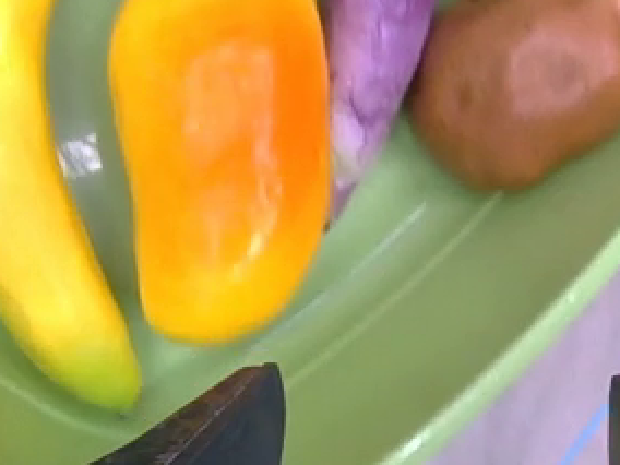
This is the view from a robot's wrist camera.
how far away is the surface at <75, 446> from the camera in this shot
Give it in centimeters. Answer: 26.6 cm.
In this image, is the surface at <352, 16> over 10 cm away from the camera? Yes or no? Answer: yes
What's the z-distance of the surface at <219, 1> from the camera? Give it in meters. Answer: About 0.262 m.
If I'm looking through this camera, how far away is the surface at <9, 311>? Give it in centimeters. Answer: Roughly 26.6 cm.
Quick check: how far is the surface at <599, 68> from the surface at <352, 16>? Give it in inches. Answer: About 3.0 in apart.
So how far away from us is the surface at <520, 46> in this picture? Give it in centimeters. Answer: 27.9 cm or so.
